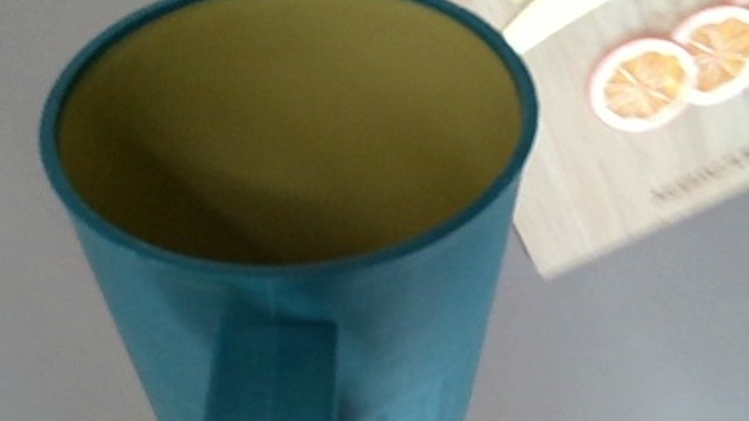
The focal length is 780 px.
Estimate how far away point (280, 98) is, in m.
0.16
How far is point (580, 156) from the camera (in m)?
0.48
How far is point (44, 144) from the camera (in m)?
0.12
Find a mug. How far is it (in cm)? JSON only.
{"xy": [284, 154], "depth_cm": 17.2}
